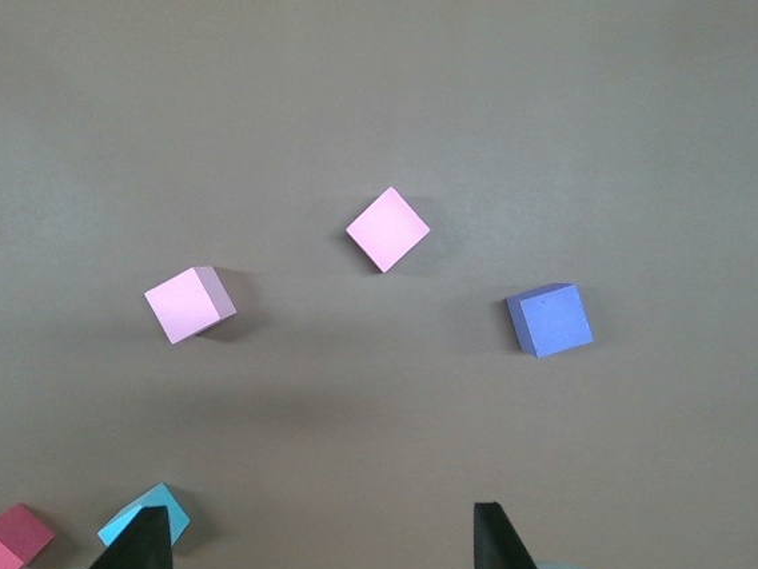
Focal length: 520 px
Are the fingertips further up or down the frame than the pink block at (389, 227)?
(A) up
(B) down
(B) down

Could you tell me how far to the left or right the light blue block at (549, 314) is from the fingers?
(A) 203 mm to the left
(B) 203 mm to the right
(B) 203 mm to the right

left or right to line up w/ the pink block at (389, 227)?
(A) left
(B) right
(B) right

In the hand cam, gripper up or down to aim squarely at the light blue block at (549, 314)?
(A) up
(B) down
(A) up

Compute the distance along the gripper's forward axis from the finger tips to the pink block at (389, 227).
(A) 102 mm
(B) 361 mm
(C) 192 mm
(B) 361 mm

